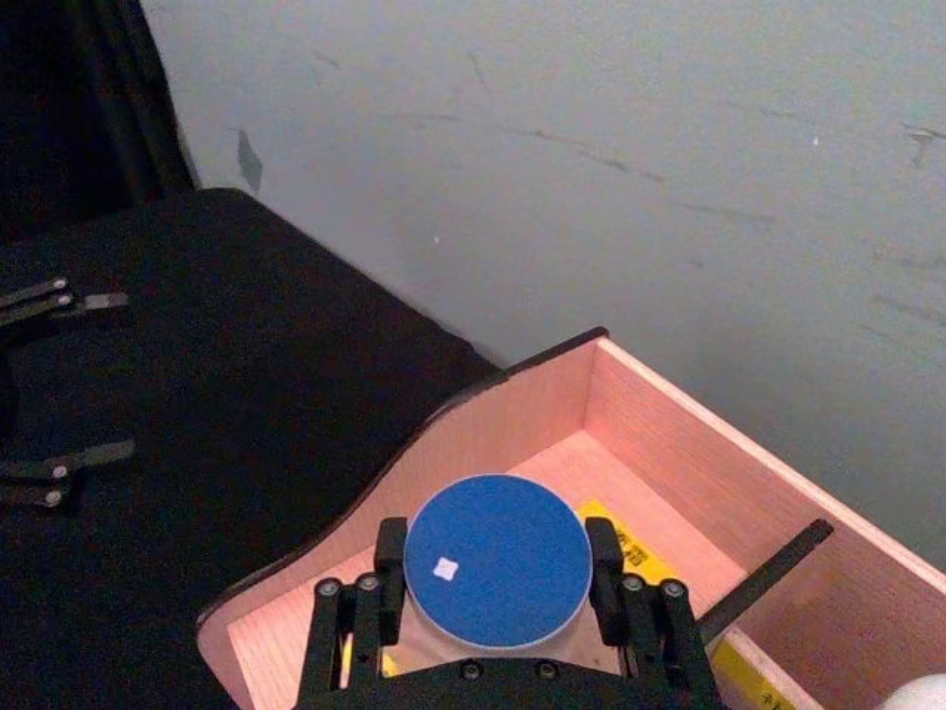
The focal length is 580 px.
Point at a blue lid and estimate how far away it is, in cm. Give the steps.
Position in the image: (497, 561)
Endpoints: (404, 562), (590, 562)
Apparent size = 590 − 404 = 186 px
True size ≈ 4.6 cm
Distance = focal length × true size ÷ apparent size = 580 × 4.6 ÷ 186 = 14.3 cm
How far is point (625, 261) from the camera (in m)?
0.313
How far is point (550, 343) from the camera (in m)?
0.393
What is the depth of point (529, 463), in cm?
26.4
